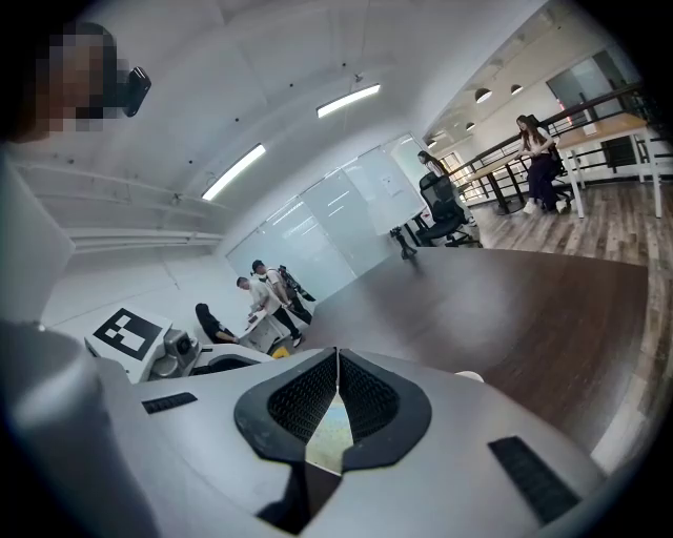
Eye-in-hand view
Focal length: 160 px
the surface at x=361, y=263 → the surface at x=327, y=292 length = 0.9 meters
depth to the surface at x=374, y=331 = 0.5 meters
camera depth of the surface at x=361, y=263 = 3.2 meters
